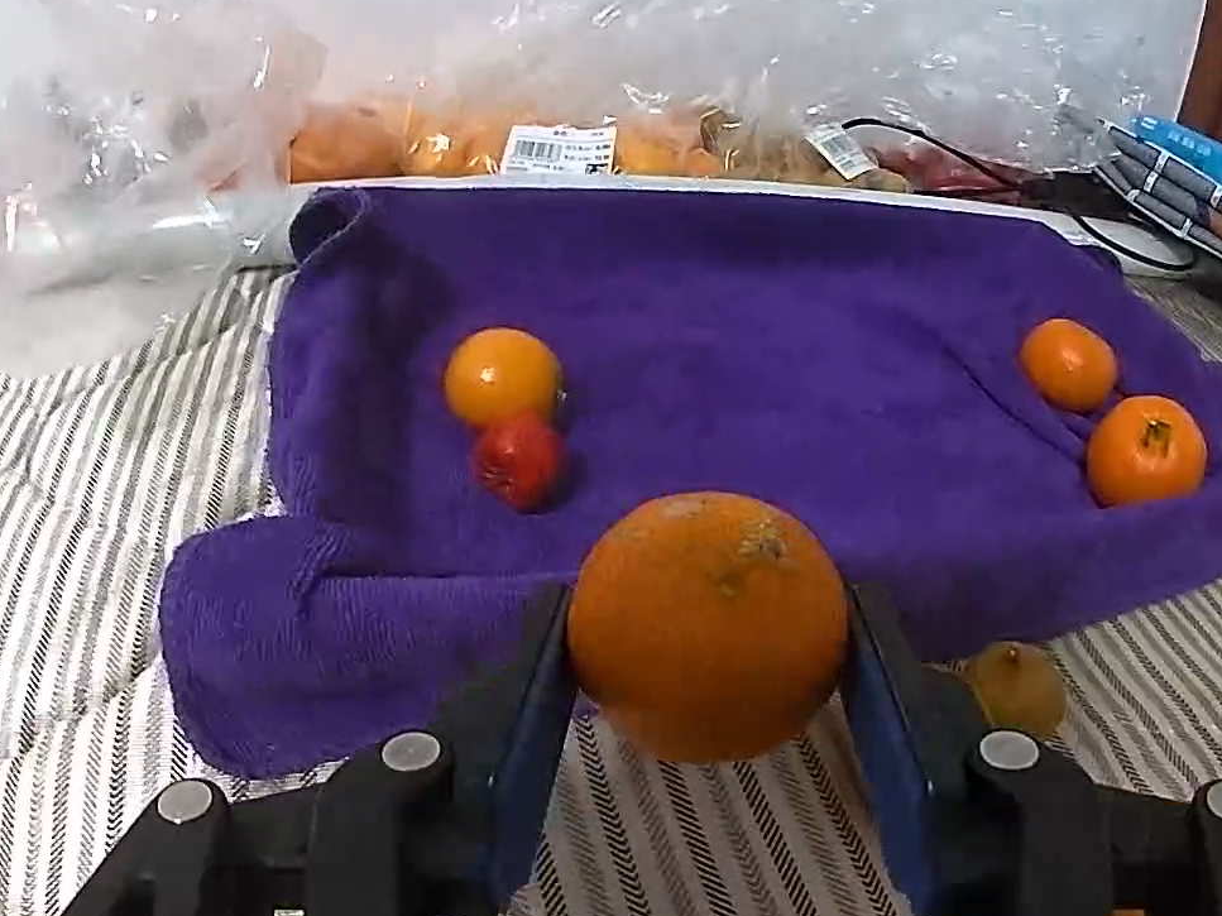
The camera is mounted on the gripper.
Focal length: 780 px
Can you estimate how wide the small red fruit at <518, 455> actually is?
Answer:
About 2.4 cm
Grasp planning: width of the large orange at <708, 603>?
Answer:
About 3.8 cm
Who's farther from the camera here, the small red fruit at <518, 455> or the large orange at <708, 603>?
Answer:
The small red fruit
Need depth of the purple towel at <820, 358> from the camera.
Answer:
About 29.0 cm
